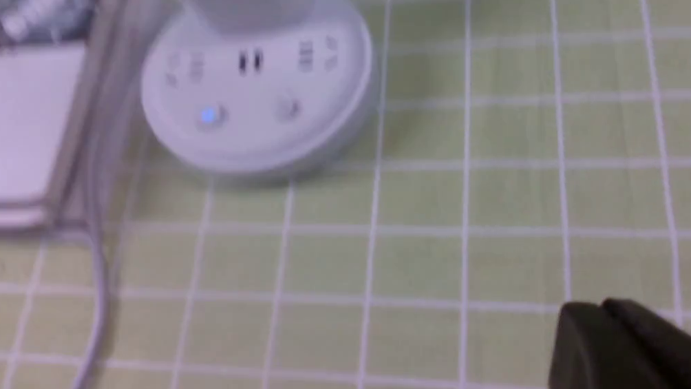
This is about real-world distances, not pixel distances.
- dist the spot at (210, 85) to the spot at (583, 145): 20.6 centimetres
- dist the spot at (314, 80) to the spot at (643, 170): 17.8 centimetres
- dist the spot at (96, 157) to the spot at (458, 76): 21.8 centimetres
